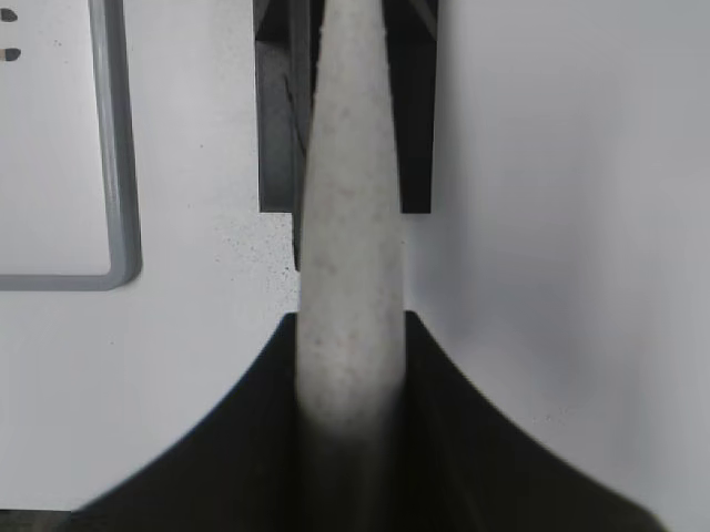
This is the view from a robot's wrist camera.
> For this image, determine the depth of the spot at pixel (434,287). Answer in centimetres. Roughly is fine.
26
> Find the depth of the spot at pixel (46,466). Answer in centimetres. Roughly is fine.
28
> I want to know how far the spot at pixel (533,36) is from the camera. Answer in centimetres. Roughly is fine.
23
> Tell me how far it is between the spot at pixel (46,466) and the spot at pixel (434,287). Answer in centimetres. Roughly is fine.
22
